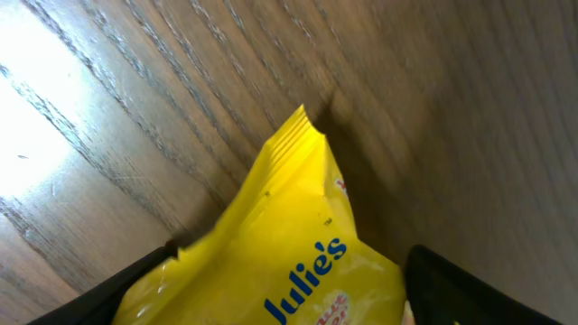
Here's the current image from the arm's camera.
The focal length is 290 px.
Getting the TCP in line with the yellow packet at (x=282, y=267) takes 0.1cm to the left and 1.5cm up.
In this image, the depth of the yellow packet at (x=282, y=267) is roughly 7.5cm.
